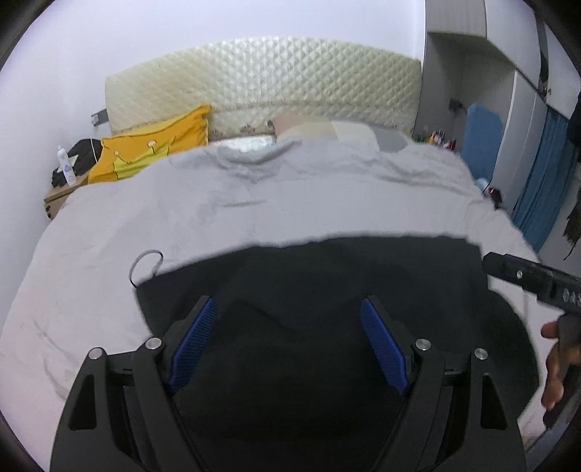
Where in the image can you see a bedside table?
(55, 200)

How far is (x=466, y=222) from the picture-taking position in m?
0.488

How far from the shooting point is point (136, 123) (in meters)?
0.816

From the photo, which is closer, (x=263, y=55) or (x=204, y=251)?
(x=204, y=251)

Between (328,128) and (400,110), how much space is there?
572 mm

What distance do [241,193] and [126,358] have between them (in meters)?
0.510

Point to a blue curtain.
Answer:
[545,174]

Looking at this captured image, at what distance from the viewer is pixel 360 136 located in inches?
30.26

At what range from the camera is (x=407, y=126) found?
3.395ft

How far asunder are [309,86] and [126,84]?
91.7cm

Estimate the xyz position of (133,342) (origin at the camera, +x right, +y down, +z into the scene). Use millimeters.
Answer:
(-238, 160, 259)

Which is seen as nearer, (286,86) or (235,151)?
(235,151)

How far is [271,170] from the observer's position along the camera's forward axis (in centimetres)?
61.7

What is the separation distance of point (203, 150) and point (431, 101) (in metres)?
1.298

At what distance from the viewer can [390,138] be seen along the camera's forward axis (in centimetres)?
78.3

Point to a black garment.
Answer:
(309, 276)

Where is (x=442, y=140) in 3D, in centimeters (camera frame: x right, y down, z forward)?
(100.8, -63.9, 108.5)

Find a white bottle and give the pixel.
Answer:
(67,167)

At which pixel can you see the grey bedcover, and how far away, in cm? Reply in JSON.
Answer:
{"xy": [254, 196], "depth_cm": 54.4}

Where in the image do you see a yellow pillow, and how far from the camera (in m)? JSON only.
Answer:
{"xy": [153, 145], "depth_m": 0.748}

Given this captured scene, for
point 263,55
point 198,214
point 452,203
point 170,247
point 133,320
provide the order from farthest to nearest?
point 263,55, point 452,203, point 198,214, point 170,247, point 133,320

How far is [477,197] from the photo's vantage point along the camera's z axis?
1.884ft

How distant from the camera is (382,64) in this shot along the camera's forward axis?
0.787 metres
